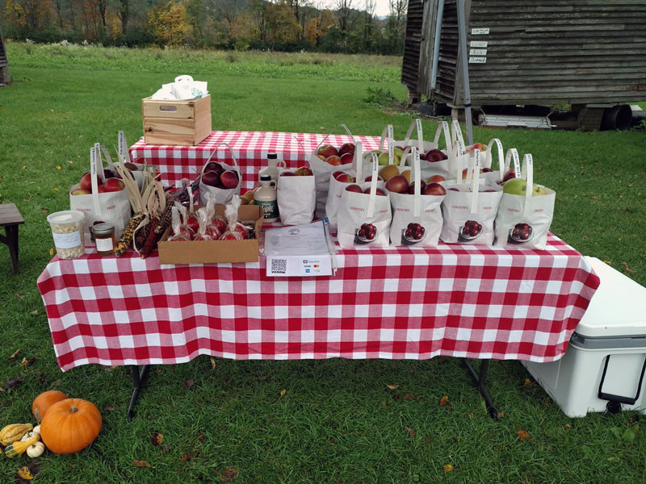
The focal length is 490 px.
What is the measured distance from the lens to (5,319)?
12.2 ft

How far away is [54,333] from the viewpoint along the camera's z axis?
241cm

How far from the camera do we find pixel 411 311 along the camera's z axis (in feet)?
8.39

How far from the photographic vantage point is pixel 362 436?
9.00 feet

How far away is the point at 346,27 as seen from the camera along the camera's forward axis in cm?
4588

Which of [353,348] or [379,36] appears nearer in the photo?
[353,348]

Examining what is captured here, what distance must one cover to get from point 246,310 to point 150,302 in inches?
18.6

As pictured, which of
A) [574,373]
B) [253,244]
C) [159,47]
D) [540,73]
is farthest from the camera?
[159,47]

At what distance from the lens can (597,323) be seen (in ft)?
8.64

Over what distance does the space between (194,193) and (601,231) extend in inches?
197

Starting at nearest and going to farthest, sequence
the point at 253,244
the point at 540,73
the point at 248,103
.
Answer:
the point at 253,244 < the point at 540,73 < the point at 248,103

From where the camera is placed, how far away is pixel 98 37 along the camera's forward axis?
132 ft

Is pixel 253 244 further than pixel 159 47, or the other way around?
pixel 159 47

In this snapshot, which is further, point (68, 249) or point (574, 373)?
point (574, 373)

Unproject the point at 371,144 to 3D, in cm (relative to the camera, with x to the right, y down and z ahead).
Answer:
(52, -105, 526)

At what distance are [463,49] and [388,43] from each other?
40.9 meters

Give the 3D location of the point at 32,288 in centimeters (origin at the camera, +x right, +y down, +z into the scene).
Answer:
(-247, 39, 416)

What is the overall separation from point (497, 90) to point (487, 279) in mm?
10432

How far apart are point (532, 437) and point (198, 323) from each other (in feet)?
6.41

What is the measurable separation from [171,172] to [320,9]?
4566 cm

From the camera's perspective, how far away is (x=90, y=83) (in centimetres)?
1697

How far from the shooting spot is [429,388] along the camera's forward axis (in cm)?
314

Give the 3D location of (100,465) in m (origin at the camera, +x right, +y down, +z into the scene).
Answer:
(-1.12, 1.13, 2.47)
